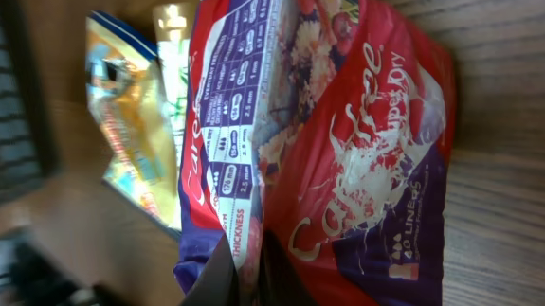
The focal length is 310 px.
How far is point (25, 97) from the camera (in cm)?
49.5
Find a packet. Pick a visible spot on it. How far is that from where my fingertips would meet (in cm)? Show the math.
Where the fingertips would meet: pixel (248, 247), depth: about 9.5 cm
Packet: pixel (126, 96), depth: about 27.3 cm
Forward = object depth - fingertip depth = 27.3 - 9.5 = 17.8 cm
Right of the fingertips: about -10.9 cm
Down from the fingertips: about -6.9 cm
Distance = sqrt(forward^2 + right^2 + down^2) = sqrt(17.8^2 + (-10.9)^2 + (-6.9)^2) = 22.0 cm
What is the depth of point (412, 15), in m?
0.173
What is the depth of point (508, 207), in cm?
16.7
